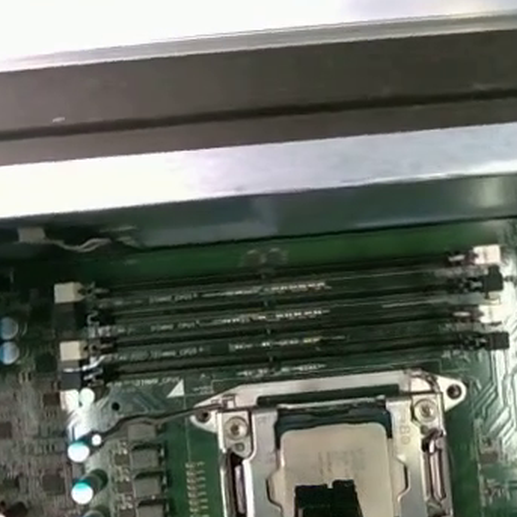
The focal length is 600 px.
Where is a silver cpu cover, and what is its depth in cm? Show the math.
Pixel: (371, 430)
Edges: (223, 484), (448, 466)
Size in pixels = sqrt((448 - 223)^2 + (484 - 466)^2) = 226 px
True size ≈ 8.2 cm
Distance from the camera = focal length * true size / size in pixels = 600 * 8.2 / 226 = 21.8 cm
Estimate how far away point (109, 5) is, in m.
0.251
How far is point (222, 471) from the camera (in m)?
0.217
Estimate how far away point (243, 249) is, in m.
0.223
